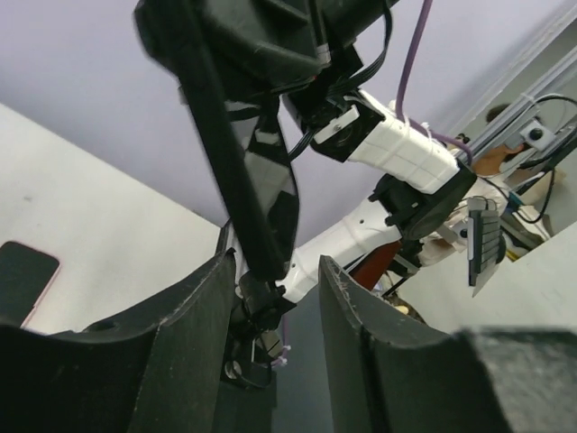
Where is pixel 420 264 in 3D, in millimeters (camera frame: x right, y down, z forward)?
(588, 194, 1552)

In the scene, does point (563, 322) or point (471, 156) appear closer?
point (471, 156)

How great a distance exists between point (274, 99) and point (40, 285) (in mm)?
444

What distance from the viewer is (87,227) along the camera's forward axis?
57.1 cm

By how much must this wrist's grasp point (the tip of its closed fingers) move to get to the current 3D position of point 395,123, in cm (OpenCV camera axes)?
(11.1, -11.2, 19.7)

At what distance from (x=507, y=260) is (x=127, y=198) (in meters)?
2.533

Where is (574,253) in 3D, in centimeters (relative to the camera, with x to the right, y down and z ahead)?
(172.2, 19.4, 209.3)

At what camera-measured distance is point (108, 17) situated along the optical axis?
0.602 m

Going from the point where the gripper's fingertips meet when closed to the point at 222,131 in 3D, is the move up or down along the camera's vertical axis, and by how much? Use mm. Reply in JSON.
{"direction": "up", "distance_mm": 43}

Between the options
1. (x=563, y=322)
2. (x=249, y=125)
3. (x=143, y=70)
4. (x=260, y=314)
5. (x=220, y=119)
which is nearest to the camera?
(x=220, y=119)

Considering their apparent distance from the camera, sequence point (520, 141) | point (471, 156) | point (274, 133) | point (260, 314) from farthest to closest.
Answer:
point (520, 141)
point (260, 314)
point (471, 156)
point (274, 133)

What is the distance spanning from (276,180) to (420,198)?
36.4 cm

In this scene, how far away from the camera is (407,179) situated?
42.4cm

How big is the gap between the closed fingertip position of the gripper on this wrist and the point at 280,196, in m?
0.028

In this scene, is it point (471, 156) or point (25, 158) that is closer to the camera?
point (471, 156)

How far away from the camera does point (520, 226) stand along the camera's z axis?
2.395m

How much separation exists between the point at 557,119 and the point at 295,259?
1.913 feet

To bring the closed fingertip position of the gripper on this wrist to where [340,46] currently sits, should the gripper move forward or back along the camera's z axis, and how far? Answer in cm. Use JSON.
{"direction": "forward", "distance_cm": 10.9}

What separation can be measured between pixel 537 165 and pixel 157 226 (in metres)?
0.685

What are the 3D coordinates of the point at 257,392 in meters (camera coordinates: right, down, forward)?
(-0.046, 0.274, 0.561)

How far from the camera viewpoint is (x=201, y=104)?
100 millimetres

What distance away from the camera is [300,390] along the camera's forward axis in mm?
628

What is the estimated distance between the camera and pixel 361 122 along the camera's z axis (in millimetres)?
314

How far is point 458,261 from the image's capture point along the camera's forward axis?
2.729 meters

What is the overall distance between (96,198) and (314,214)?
0.477m

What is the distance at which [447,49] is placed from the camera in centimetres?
70.3

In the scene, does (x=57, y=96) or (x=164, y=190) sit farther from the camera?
(x=164, y=190)
